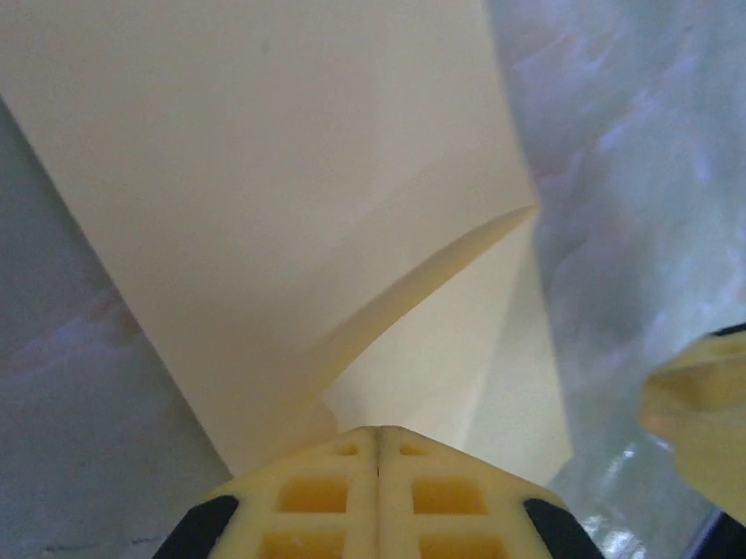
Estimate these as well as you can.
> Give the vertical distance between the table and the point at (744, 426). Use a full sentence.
Relative to the table, the height of the point at (744, 426) is 2.2 inches.
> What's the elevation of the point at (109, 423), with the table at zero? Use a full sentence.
Relative to the table, the height of the point at (109, 423) is 0.0 inches.
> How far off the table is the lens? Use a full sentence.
The camera is 3.2 inches above the table.
